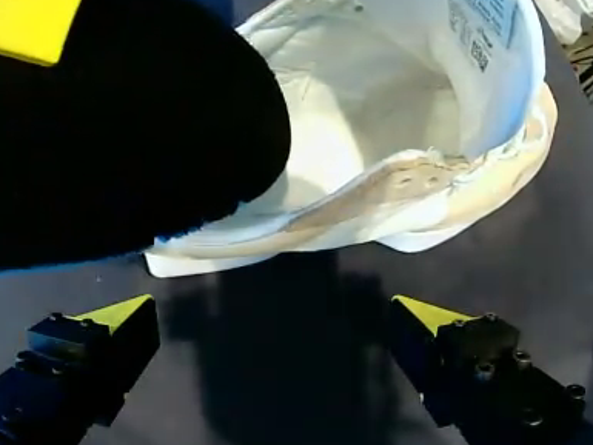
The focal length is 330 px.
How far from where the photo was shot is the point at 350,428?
17.9cm

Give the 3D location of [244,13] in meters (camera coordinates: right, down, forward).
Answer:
(-0.040, -0.163, 0.214)

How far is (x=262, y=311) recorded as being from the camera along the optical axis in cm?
18.6

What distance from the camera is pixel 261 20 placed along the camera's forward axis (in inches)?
4.34

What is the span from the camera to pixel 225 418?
0.574 feet

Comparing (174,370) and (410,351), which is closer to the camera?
(410,351)

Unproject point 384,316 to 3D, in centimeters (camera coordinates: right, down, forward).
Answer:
(5.4, 5.9, 19.1)

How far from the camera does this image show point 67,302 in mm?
176

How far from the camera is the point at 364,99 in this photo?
16.9cm

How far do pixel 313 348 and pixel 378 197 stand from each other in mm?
120

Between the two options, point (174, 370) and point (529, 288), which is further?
point (529, 288)

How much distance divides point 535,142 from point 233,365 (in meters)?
0.21

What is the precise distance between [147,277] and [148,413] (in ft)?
0.31

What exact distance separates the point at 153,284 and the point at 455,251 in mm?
193

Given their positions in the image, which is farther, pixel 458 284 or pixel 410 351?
pixel 458 284

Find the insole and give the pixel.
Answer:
[16, 125]

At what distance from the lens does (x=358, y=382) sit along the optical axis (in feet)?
0.60

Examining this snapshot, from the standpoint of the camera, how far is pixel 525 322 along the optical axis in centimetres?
19.6
